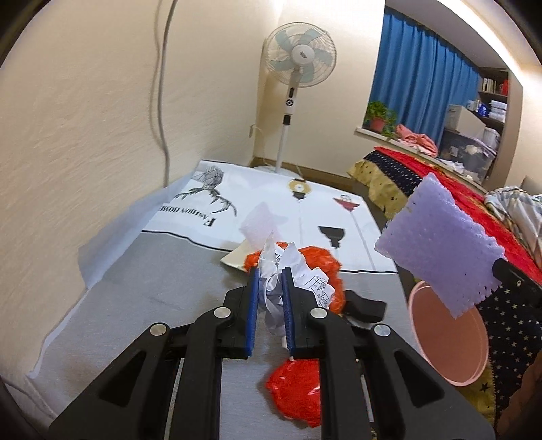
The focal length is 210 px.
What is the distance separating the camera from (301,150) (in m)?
1.53

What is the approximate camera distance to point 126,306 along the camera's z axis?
196 mm

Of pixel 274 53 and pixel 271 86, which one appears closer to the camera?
pixel 274 53

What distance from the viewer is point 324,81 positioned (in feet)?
4.00

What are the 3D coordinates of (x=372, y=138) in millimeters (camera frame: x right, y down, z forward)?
(805, -654, 1426)

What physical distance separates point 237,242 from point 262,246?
0.289 feet

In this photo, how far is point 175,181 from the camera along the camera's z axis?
1.419 feet

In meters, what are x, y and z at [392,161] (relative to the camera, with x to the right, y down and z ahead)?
(0.562, -0.276, 0.821)

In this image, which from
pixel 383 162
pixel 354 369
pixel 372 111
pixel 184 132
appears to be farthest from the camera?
pixel 372 111

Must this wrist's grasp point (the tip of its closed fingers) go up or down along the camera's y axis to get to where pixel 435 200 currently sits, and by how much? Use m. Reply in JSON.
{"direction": "up", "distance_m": 0.050}

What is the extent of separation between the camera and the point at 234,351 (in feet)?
0.20

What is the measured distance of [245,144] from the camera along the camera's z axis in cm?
120.4

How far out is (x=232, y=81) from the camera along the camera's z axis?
623 millimetres

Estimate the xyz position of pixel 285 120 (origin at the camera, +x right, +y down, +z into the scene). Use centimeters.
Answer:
(9.3, -64.9, 123.5)

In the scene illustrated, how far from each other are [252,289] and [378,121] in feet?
6.39

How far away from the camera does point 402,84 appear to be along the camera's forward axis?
1.58 meters

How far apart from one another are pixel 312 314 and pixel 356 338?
0.02 metres

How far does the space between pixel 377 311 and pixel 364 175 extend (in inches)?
38.77

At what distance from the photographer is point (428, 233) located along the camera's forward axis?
0.13 meters

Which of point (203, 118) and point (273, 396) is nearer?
point (273, 396)

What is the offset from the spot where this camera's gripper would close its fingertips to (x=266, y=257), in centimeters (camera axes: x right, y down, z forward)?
(-0.3, -1.1, 0.2)

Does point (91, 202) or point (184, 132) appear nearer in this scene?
point (91, 202)

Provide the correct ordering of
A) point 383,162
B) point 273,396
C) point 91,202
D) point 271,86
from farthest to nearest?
point 271,86 → point 383,162 → point 91,202 → point 273,396

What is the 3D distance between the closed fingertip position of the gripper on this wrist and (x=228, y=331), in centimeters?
6.5

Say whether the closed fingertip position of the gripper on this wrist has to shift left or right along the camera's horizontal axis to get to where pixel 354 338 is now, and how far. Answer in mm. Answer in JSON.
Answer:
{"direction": "right", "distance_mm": 31}

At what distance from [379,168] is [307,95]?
0.79m

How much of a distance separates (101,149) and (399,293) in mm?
490
